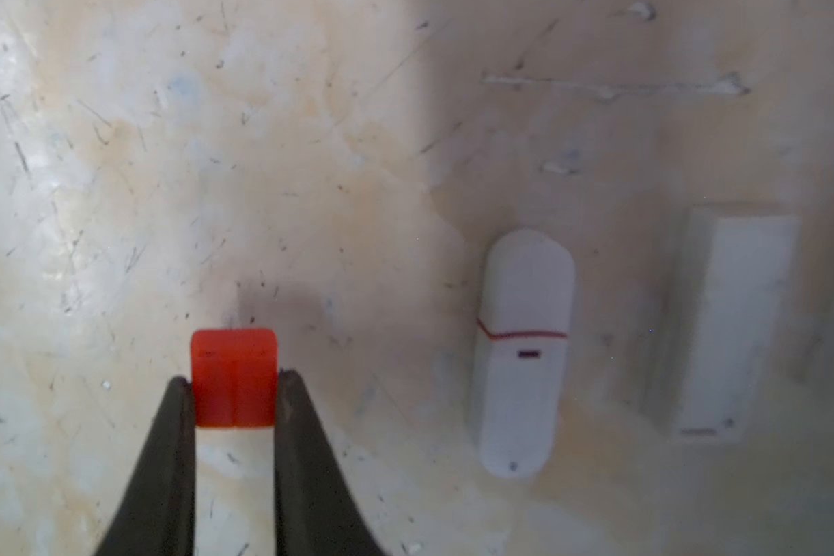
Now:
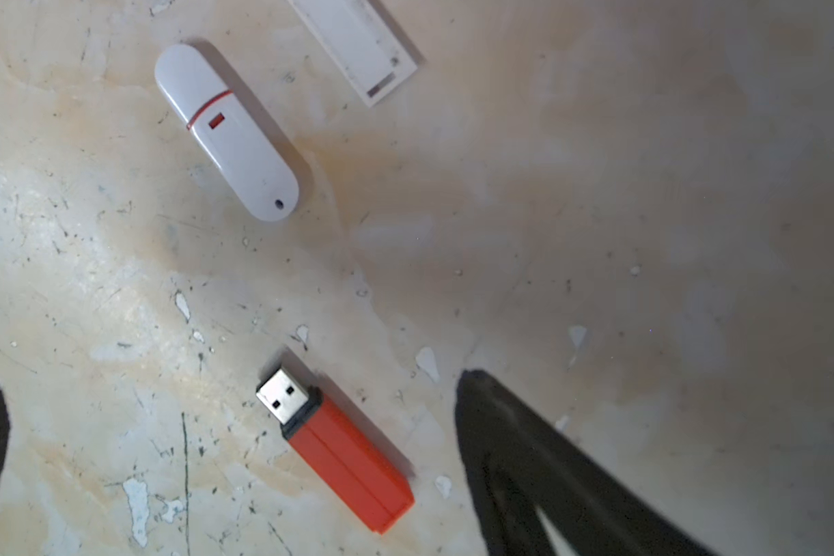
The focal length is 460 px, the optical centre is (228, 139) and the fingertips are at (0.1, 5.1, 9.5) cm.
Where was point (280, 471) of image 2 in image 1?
out of view
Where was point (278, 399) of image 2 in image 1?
out of view
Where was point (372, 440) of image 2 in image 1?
out of view
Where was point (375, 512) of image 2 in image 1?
out of view
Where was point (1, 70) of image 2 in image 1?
[315, 80]
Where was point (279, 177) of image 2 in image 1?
[535, 445]
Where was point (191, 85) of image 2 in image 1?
[538, 302]
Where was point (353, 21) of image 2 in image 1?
[737, 364]
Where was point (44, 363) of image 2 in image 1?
[130, 424]
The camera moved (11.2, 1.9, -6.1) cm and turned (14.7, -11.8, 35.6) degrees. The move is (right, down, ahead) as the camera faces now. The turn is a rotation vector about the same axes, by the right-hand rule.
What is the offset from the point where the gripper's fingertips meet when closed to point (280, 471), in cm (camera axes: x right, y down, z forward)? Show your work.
In image 1: out of view, so can't triangulate
Depth by eye ≈ 14.8 cm
Right of the camera ≈ 1.7 cm
Down from the camera ≈ 10.0 cm
Offset = (right, down, depth) - fingertips = (1.7, 10.0, 14.8) - (0.1, 5.1, 9.5) = (1.6, 4.9, 5.3) cm
Between the fingers? no
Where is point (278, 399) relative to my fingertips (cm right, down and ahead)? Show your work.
In image 1: out of view, so can't triangulate
Depth by eye ≈ 14.1 cm
Right of the camera ≈ 1.5 cm
Down from the camera ≈ 7.5 cm
Offset = (right, down, depth) - fingertips = (1.5, 7.5, 14.1) - (0.1, 5.1, 9.5) = (1.4, 2.4, 4.6) cm
Between the fingers? no
